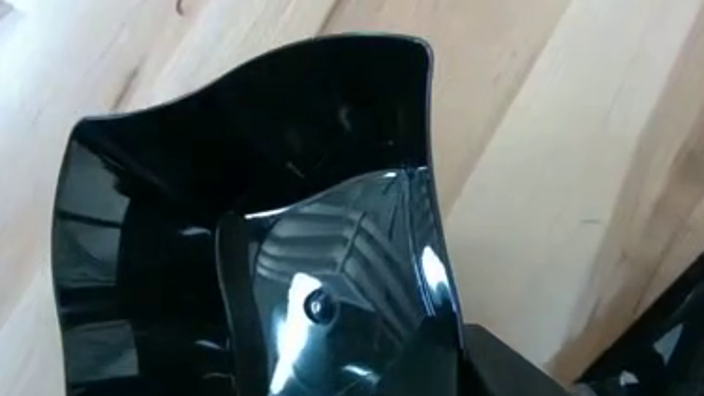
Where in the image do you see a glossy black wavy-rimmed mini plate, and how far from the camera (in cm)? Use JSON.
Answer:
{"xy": [252, 304], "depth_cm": 13.9}

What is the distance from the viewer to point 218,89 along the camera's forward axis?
0.121m

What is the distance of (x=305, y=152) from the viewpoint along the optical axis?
0.131m

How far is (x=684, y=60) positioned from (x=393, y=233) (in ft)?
0.308

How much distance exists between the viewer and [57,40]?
180 mm

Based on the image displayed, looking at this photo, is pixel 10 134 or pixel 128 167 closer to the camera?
pixel 128 167

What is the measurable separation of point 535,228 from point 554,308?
0.83 inches

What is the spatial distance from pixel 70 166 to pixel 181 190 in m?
0.022

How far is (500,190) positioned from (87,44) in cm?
12.1

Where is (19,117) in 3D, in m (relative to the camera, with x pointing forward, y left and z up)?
(0.177, 0.091, 0.022)

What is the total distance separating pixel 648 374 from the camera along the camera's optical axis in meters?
0.133

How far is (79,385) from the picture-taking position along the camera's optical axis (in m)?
0.126

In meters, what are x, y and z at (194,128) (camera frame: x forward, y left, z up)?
(0.129, 0.032, 0.014)

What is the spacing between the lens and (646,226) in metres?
0.149

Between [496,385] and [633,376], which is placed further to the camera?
[633,376]

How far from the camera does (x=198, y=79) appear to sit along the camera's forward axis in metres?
0.172

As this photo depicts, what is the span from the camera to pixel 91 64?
0.581 ft

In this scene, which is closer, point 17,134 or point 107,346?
point 107,346
